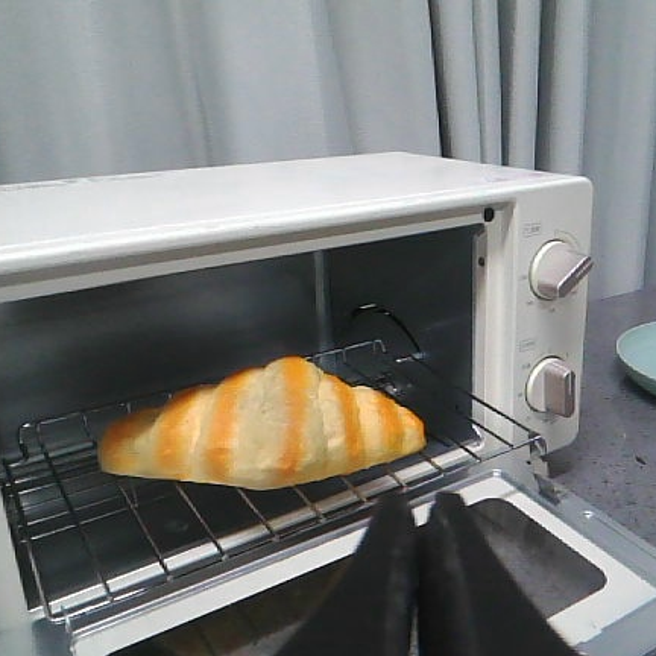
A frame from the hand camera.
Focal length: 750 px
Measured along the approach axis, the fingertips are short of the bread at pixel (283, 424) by 0.22m.
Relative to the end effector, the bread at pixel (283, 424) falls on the left.
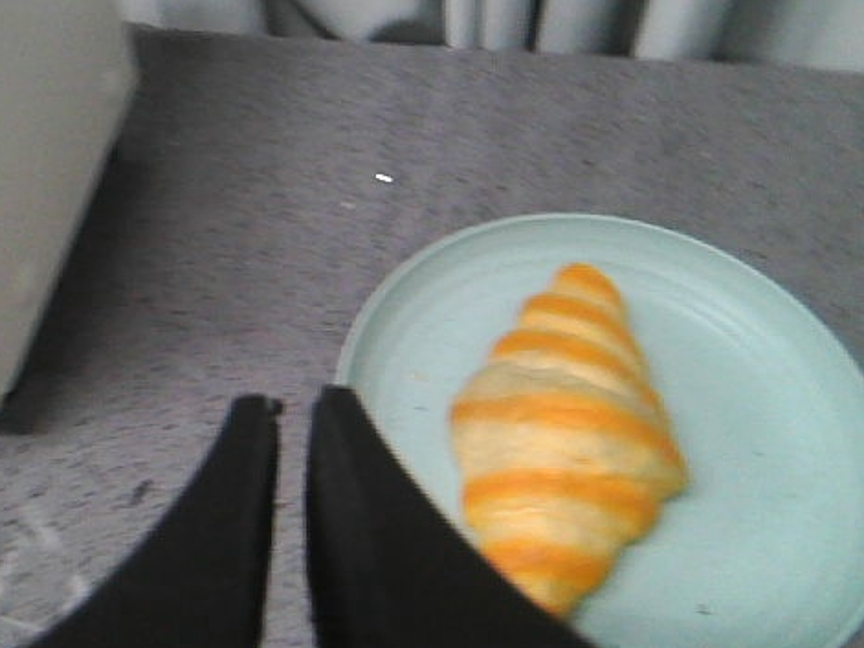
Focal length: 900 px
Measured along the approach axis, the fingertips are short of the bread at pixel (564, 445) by 0.16m.
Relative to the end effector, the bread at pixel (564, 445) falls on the right.
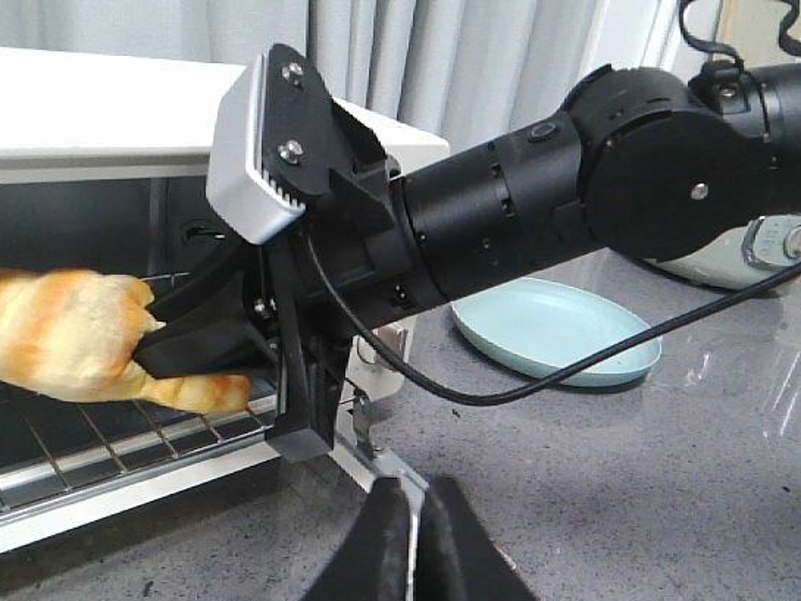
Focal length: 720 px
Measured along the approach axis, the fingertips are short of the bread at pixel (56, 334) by 0.19m.
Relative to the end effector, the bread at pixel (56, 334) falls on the left.
